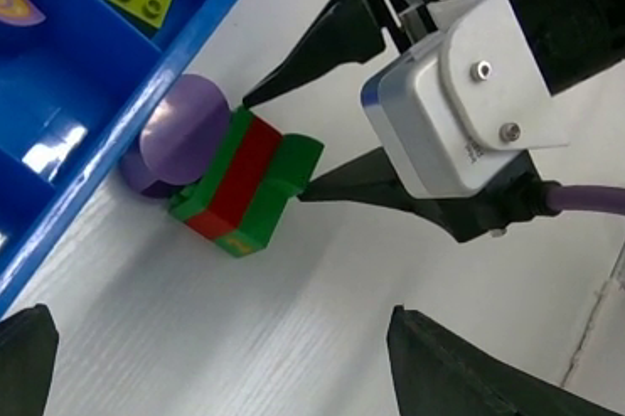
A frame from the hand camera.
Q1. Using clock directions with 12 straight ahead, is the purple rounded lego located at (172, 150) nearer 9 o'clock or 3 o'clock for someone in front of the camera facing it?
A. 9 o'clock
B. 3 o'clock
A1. B.

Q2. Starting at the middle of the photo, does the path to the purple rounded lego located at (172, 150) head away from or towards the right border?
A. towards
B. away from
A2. B.

